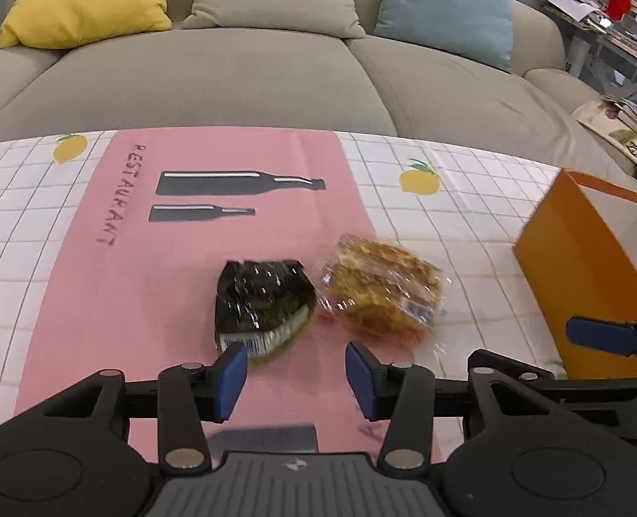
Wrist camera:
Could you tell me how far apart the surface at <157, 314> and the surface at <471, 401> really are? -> 0.233 m.
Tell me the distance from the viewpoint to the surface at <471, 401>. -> 0.086 m.
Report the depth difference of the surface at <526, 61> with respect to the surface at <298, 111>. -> 0.573 m.
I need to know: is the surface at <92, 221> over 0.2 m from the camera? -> Yes.
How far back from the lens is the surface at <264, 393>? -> 0.232 m.
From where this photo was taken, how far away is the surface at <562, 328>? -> 0.294 m.
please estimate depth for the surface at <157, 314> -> 0.256 m.
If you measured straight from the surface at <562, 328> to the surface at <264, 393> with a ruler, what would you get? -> 0.275 m.
